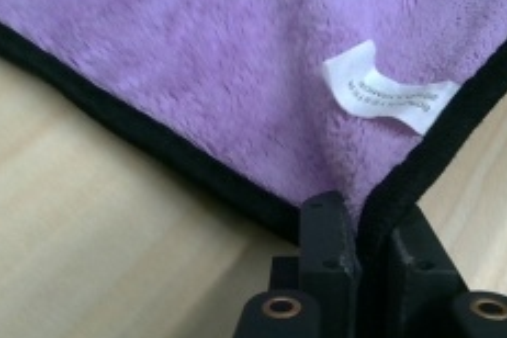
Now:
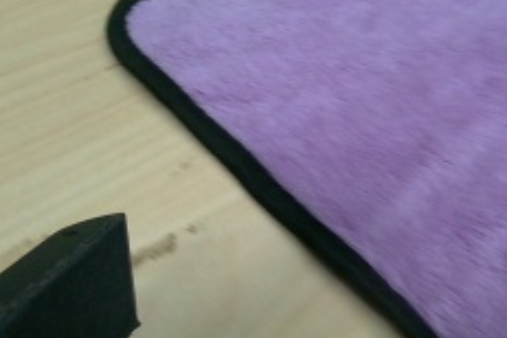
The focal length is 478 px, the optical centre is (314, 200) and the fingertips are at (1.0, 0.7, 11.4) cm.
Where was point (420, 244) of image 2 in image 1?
[74, 6]
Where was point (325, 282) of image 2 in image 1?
out of view
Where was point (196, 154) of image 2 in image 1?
out of view
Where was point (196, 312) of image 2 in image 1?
out of view
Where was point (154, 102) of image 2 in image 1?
out of view
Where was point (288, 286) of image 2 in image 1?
out of view
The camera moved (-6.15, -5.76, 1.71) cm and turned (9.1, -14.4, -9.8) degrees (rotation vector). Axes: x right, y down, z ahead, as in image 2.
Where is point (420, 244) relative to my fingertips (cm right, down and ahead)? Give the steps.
Same point in image 1: (74, 6)
Lens distortion: small
Without the rotation = (74, 6) rotated by (-9.1, 14.4, 9.8) degrees = (243, 78)
Parallax in x = 243 − 420 = -177 px
Pixels from centre = 243 − 314 = -71 px
Depth = (focal length × move right − pixels from centre × move ahead) ÷ parallax = (478 × (-6.15) − (-71) × 1.71) ÷ (-177) = (-2939.7 − (-121.41)) ÷ (-177) = -2818.29 ÷ (-177) = 15.9 cm
Right of the camera = (x − centre x) × depth ÷ focal length = (420 − 314) × 15.9 ÷ 478 = 3.5 cm
Down from the camera = (y − centre y) × depth ÷ focal length = (244 − 200) × 15.9 ÷ 478 = 1.5 cm
Offset = (right, down, depth) − fingertips = (3.5, 1.5, 15.9) − (1.0, 0.7, 11.4) = (2.5, 0.8, 4.5) cm
Between the fingers? no
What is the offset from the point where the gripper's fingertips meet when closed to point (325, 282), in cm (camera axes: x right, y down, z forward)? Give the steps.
Same point in image 1: out of view, so can't triangulate
Depth ≈ 14.9 cm
Right of the camera = (x − centre x) × depth ÷ focal length = (325 − 314) × 14.9 ÷ 478 = 0.3 cm
Down from the camera = (y − centre y) × depth ÷ focal length = (282 − 200) × 14.9 ÷ 478 = 2.6 cm
Offset = (right, down, depth) − fingertips = (0.3, 2.6, 14.9) − (1.0, 0.7, 11.4) = (-0.7, 1.9, 3.5) cm
Between the fingers? no
